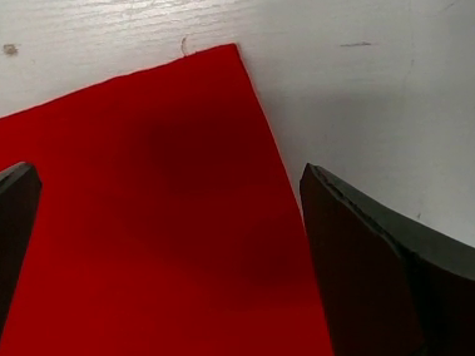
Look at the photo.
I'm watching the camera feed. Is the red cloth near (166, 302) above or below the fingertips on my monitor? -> below
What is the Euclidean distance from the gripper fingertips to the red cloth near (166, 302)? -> about 105 mm
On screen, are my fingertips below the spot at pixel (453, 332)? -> no
